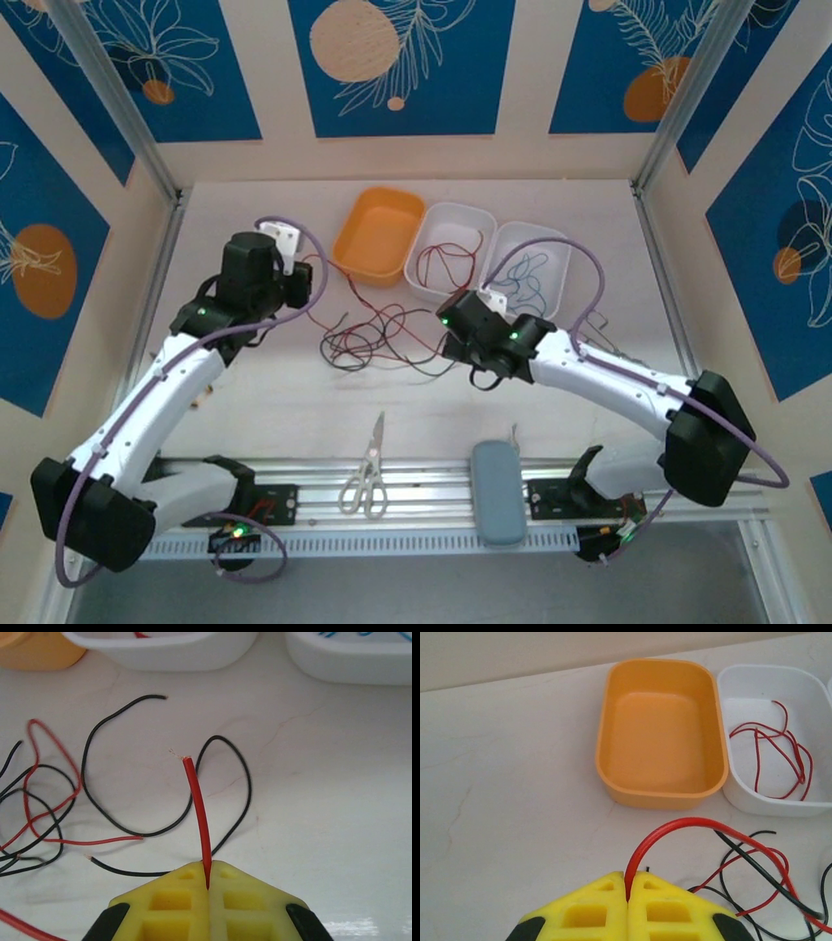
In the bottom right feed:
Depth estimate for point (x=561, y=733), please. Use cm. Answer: 43.0 centimeters
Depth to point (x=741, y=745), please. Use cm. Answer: 42.1 centimeters
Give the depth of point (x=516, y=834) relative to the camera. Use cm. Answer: 34.8 centimeters
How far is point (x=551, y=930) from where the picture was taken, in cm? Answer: 5.9 centimeters
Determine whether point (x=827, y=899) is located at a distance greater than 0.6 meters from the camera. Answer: no
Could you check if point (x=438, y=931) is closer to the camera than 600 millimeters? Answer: yes
